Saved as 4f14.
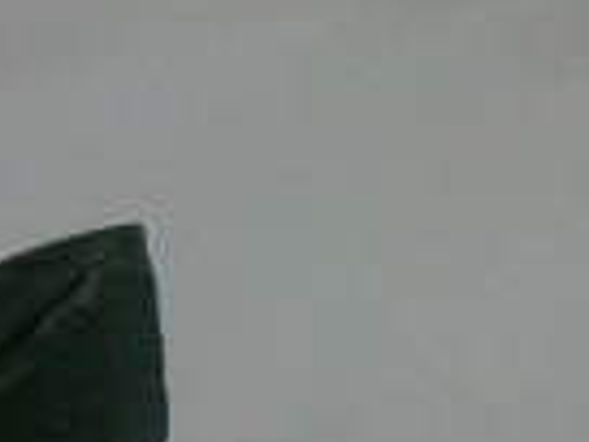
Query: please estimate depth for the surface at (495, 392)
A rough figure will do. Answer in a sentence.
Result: The estimated depth of the surface at (495, 392) from the camera is 18 cm.
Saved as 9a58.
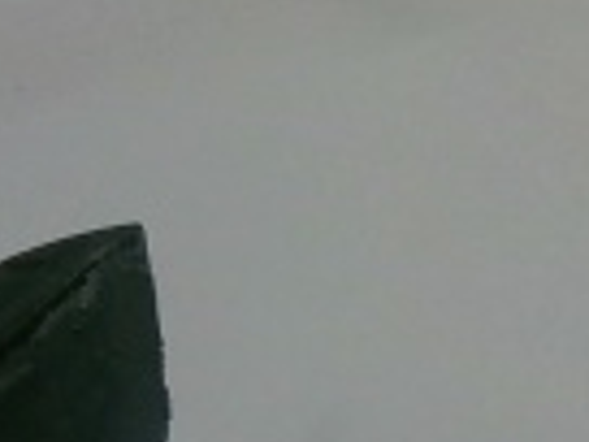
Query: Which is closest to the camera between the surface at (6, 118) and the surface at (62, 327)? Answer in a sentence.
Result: Out of the surface at (6, 118) and the surface at (62, 327), closest to the camera is the surface at (62, 327).
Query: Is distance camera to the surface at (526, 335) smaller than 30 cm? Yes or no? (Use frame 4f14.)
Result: Yes.
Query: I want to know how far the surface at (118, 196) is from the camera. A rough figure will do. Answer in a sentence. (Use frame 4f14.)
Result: The camera depth at the surface at (118, 196) is 24 cm.
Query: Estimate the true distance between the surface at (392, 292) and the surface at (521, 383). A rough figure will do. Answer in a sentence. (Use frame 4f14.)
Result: The real-world distance between the surface at (392, 292) and the surface at (521, 383) is approximately 4 cm.
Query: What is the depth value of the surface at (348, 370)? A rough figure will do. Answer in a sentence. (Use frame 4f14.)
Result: The surface at (348, 370) sits 19 cm from the camera.
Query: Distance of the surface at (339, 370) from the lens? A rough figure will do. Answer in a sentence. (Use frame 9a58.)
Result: The image puts the surface at (339, 370) at a depth of 20 cm.
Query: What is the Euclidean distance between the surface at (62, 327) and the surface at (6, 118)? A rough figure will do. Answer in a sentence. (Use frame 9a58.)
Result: The surface at (62, 327) and the surface at (6, 118) sit about 22 cm from each other.
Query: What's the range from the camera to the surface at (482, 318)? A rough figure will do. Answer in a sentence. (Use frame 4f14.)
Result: Along the camera's viewing axis, the surface at (482, 318) is 20 cm out.
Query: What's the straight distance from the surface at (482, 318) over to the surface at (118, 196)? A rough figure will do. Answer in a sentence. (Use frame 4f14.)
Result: A straight line from the surface at (482, 318) to the surface at (118, 196) would be 9 cm long.
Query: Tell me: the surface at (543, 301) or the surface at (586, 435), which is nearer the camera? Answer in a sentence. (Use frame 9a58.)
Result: Weighing the surface at (543, 301) against the surface at (586, 435) for camera distance, the nearer is the surface at (586, 435).
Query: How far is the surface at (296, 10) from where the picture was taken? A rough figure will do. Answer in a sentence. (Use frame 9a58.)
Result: The surface at (296, 10) has a depth from the camera of 34 cm.
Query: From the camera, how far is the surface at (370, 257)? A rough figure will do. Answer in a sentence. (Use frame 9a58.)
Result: The estimated depth of the surface at (370, 257) from the camera is 23 cm.
